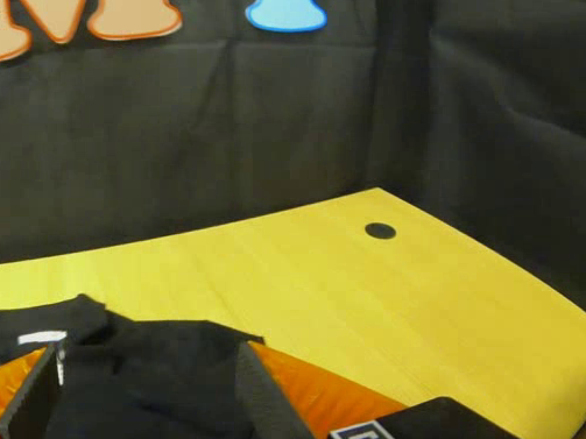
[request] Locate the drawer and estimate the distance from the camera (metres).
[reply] I'd need a view that shows the drawer, and this one doesn't.
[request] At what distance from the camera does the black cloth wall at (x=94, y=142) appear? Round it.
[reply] Approximately 0.45 meters.
